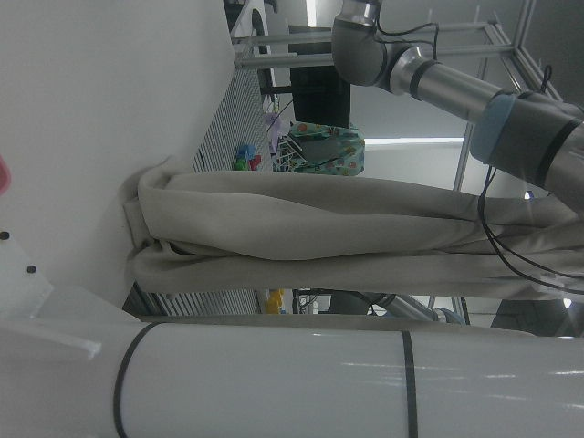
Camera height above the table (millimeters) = 408
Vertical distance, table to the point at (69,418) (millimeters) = 145
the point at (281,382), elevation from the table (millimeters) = 344
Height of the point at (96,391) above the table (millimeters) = 172
